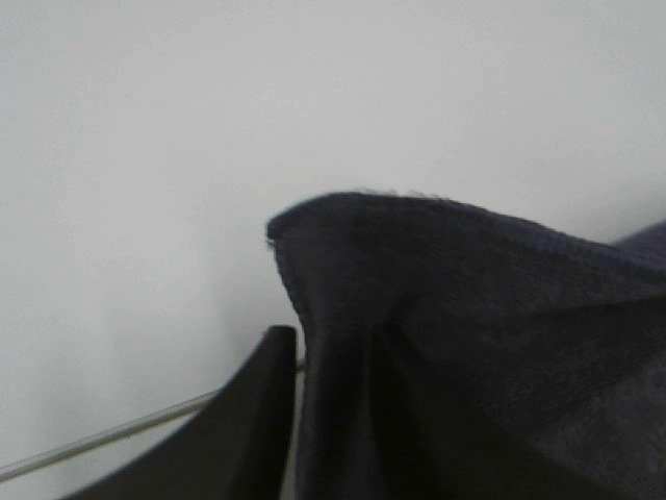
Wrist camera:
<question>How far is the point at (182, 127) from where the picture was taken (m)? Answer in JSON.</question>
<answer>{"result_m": 0.242}</answer>
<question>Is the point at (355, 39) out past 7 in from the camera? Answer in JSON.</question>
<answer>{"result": true}</answer>
